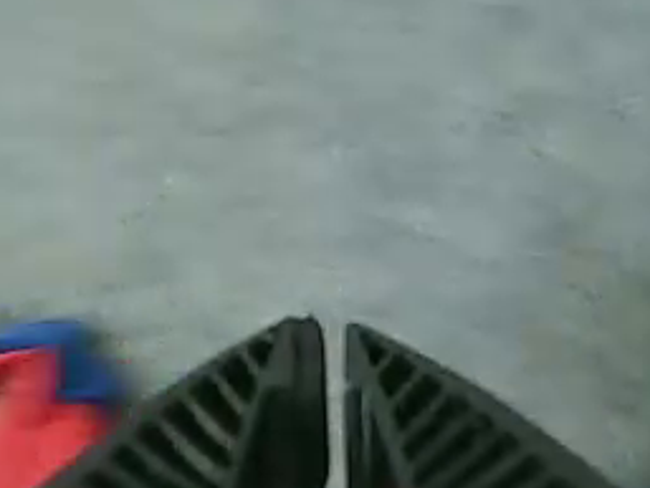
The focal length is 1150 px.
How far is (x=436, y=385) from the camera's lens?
4.67 inches

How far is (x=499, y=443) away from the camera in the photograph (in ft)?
0.355

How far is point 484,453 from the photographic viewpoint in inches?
4.21

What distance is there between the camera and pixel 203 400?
0.119 meters
